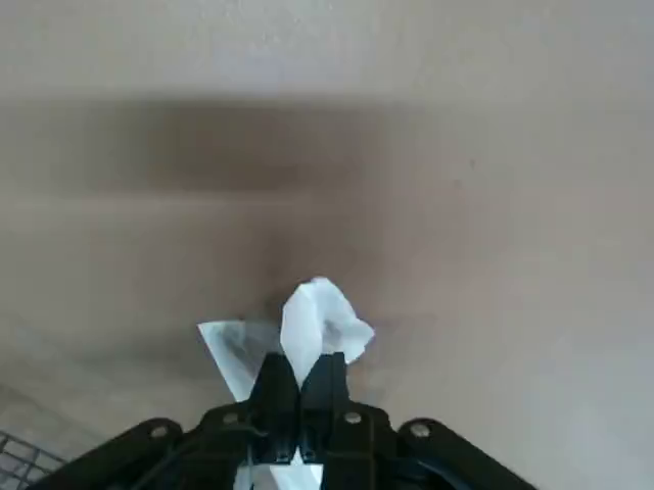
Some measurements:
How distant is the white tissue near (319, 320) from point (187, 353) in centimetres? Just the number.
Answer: 6.3
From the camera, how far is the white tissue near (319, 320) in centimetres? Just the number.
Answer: 16.2
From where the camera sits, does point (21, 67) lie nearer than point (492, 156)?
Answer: yes
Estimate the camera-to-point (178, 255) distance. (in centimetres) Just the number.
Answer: 15.4
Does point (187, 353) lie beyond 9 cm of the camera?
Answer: yes
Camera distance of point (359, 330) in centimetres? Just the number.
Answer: 17.2
